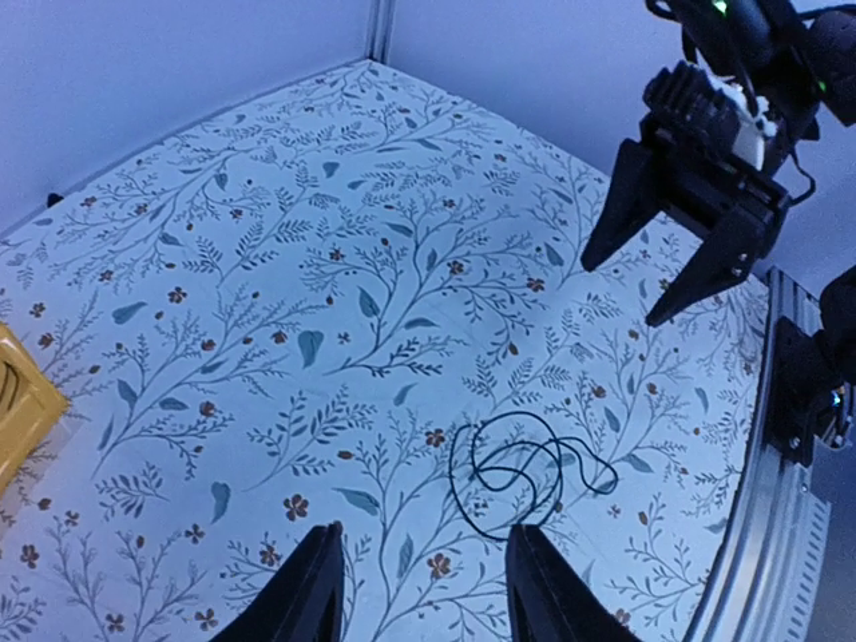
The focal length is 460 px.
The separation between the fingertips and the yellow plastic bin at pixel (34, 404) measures 11.4 inches.
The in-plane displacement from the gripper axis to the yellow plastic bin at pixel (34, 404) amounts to 10.2 inches to the left and 2.4 inches down.
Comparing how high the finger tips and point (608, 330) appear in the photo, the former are lower.
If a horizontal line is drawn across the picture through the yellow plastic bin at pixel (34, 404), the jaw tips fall below it.
